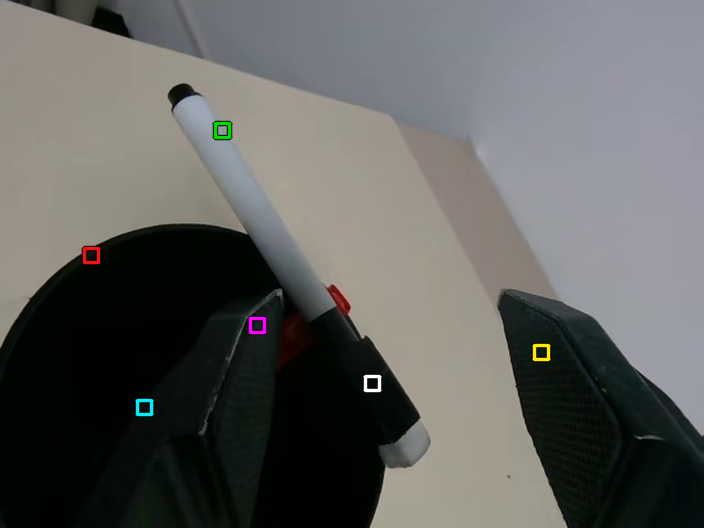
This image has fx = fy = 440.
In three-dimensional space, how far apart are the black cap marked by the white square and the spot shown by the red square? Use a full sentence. Taking depth into account, the black cap marked by the white square and the spot shown by the red square are 8.0 centimetres apart.
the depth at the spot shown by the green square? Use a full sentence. Along the camera's viewing axis, the spot shown by the green square is 12.8 centimetres out.
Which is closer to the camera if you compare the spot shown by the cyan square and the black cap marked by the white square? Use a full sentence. Measured from the camera, the closer of the spot shown by the cyan square and the black cap marked by the white square is the spot shown by the cyan square.
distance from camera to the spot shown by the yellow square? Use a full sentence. The spot shown by the yellow square sits 8.1 centimetres from the camera.
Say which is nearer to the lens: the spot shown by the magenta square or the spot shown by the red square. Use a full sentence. In this photo, of the spot shown by the magenta square and the spot shown by the red square, the one closer to the camera is the spot shown by the magenta square.
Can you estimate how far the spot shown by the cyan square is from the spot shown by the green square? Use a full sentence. The spot shown by the green square and the spot shown by the cyan square sit about 9.1 centimetres from each other.
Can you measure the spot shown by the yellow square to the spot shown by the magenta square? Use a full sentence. A string stretched from the spot shown by the yellow square to the spot shown by the magenta square would measure 5.5 centimetres.
